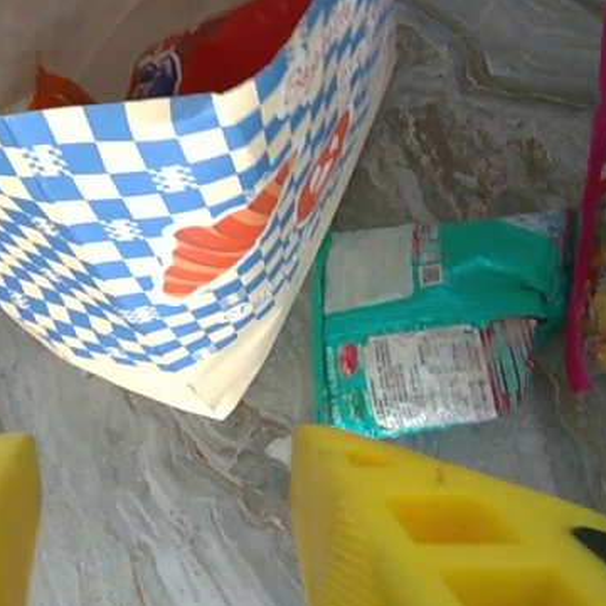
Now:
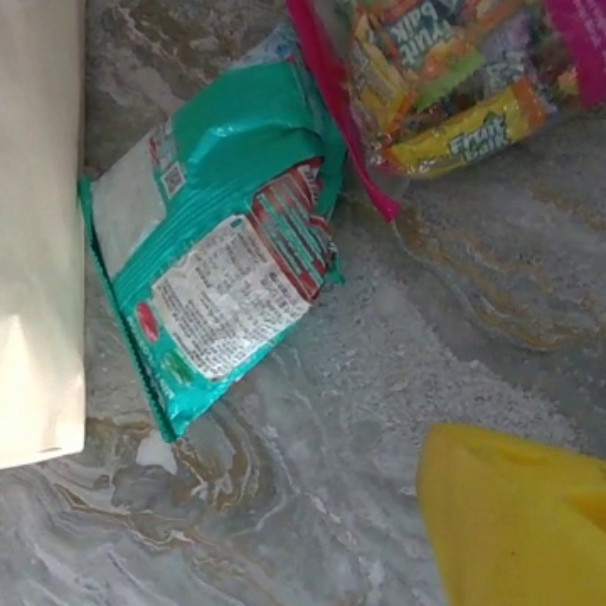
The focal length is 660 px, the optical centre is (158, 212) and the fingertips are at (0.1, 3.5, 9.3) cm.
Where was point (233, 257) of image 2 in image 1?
[455, 354]
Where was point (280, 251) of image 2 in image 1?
[495, 369]
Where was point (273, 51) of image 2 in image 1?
[545, 227]
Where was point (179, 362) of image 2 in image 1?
[360, 401]
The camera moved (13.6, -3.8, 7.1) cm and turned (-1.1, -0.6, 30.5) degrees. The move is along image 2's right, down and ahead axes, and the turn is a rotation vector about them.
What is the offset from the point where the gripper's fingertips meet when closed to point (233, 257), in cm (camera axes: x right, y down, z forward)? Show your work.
In image 1: (455, 354)
Lens distortion: small
Without the rotation = (455, 354) rotated by (1.1, 0.6, -30.5) degrees = (490, 170)
Parallax in x = 490 - 233 = 257 px
Pixels from centre = 490 - 158 = 332 px
Depth = (focal length * move right - pixels from centre * move ahead) / parallax = (660 * 13.6 - 332 * 7.1) / 257 = (8976 - 2357.2) / 257 = 6618.8 / 257 = 25.8 cm
Right of the camera = (x - centre x) * depth / focal length = (233 - 158) * 25.8 / 660 = 2.9 cm
Down from the camera = (y - centre y) * depth / focal length = (257 - 212) * 25.8 / 660 = 1.8 cm
From the fingertips = (right, down, depth) - fingertips = (2.9, 1.8, 25.8) - (0.1, 3.5, 9.3) = (2.8, -1.7, 16.5) cm
Between the fingers? no
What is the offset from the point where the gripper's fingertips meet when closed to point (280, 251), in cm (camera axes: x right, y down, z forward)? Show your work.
In image 1: (495, 369)
Lens distortion: small
Without the rotation = (495, 369) rotated by (1.1, 0.6, -30.5) degrees = (533, 162)
Parallax in x = 533 - 280 = 253 px
Pixels from centre = 533 - 158 = 375 px
Depth = (focal length * move right - pixels from centre * move ahead) / parallax = (660 * 13.6 - 375 * 7.1) / 253 = (8976 - 2662.5) / 253 = 6313.5 / 253 = 25.0 cm
Right of the camera = (x - centre x) * depth / focal length = (280 - 158) * 25.0 / 660 = 4.6 cm
Down from the camera = (y - centre y) * depth / focal length = (251 - 212) * 25.0 / 660 = 1.5 cm
From the fingertips = (right, down, depth) - fingertips = (4.6, 1.5, 25.0) - (0.1, 3.5, 9.3) = (4.5, -2.0, 15.7) cm
Between the fingers? no
